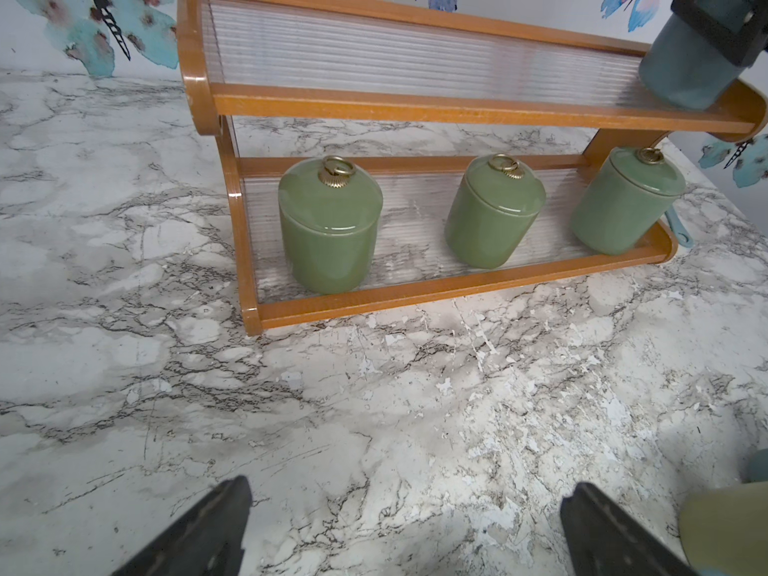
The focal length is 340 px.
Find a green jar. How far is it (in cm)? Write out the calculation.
Pixel: (330, 195)
Opposite edges: (281, 229), (378, 220)
Span in pixels = √((378 - 281)² + (229 - 220)²) = 97 px
Actual span ≈ 6.8 cm
Distance from the camera = focal length × actual span / span in pixels = 340 × 6.8 / 97 = 23.8 cm
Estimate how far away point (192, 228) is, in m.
0.31
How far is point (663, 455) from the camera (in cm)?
29.7
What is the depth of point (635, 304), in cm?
38.9
